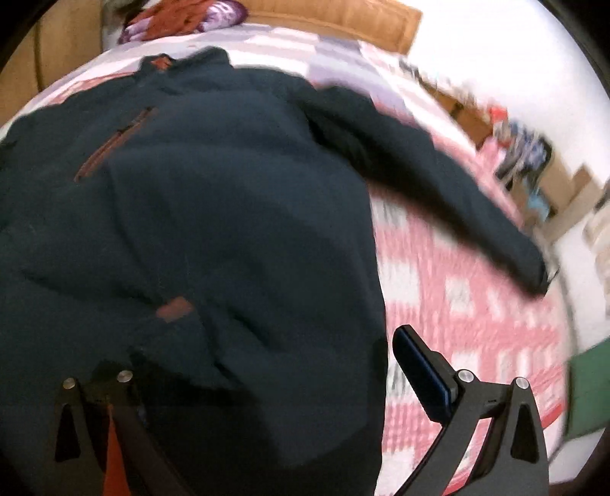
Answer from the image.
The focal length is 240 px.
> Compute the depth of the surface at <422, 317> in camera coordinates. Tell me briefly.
The depth is 18.3 cm.
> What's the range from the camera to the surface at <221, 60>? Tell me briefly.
It's roughly 30.4 cm from the lens.
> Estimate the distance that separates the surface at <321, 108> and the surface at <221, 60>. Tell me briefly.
They're about 29.4 cm apart.
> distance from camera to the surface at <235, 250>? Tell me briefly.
The camera is 13.1 cm from the surface at <235, 250>.
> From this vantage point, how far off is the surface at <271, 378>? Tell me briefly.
Its depth is about 10.5 cm.
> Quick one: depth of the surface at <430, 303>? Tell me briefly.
19.2 cm from the camera.
